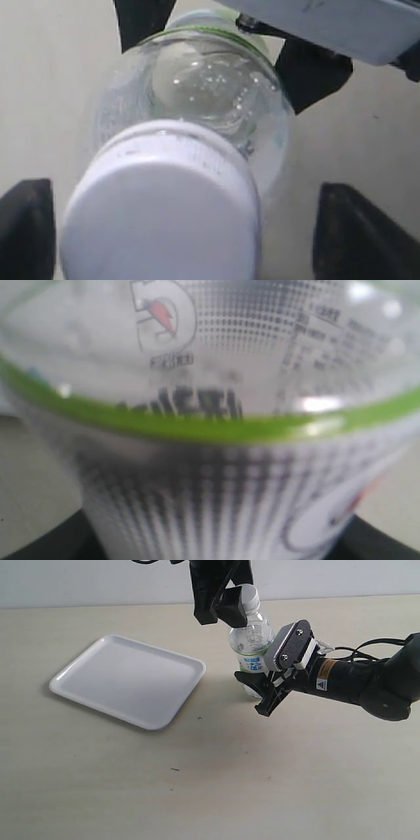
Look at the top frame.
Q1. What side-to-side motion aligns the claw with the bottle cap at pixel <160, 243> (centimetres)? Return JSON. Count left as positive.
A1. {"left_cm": 0.6}

